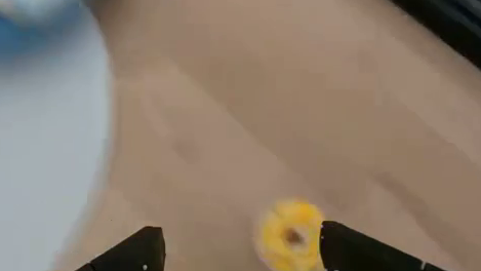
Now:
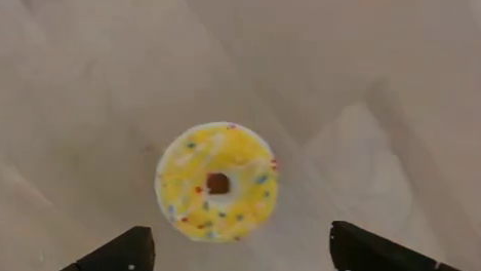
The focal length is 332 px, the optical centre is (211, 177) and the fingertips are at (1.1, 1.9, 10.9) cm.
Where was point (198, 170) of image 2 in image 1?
[279, 228]
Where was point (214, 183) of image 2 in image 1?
[290, 235]
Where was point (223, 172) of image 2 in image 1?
[295, 228]
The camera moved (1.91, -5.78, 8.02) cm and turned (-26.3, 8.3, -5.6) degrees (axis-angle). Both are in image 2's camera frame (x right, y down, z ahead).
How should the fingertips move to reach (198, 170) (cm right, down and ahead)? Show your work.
In image 1: (279, 228)
Lens distortion: small
Corrected for the turn = (279, 228) rotated by (26.3, -8.3, 5.6) degrees = (233, 77)
Shift in y = 77 - 170 = -93 px
Pixels from centre = 77 - 177 = -100 px
Depth = (focal length * move down - pixels from centre * move ahead) / shift = (332 * (-5.78) - (-100) * 8.02) / (-93) = (-1918.96 - (-802)) / (-93) = -1116.96 / (-93) = 12.0 cm
Right of the camera = (x - centre x) * depth / focal length = (198 - 211) * 12.0 / 332 = -0.5 cm
Down from the camera = (y - centre y) * depth / focal length = (170 - 177) * 12.0 / 332 = -0.3 cm
From the fingertips = (right, down, depth) - fingertips = (-0.5, -0.3, 12.0) - (1.1, 1.9, 10.9) = (-1.6, -2.2, 1.1) cm
Would closing now pinch that exact spot? no
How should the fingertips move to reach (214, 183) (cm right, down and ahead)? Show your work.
In image 1: (290, 235)
Lens distortion: small
Corrected for the turn = (290, 235) rotated by (26.3, -8.3, 5.6) degrees = (243, 85)
Shift in y = 85 - 183 = -98 px
Pixels from centre = 85 - 177 = -92 px
Depth = (focal length * move down - pixels from centre * move ahead) / shift = (332 * (-5.78) - (-92) * 8.02) / (-98) = (-1918.96 - (-737.84)) / (-98) = -1181.12 / (-98) = 12.1 cm
Right of the camera = (x - centre x) * depth / focal length = (214 - 211) * 12.1 / 332 = 0.1 cm
Down from the camera = (y - centre y) * depth / focal length = (183 - 177) * 12.1 / 332 = 0.2 cm
From the fingertips = (right, down, depth) - fingertips = (0.1, 0.2, 12.1) - (1.1, 1.9, 10.9) = (-1.0, -1.7, 1.2) cm
Would closing now pinch that exact spot? no
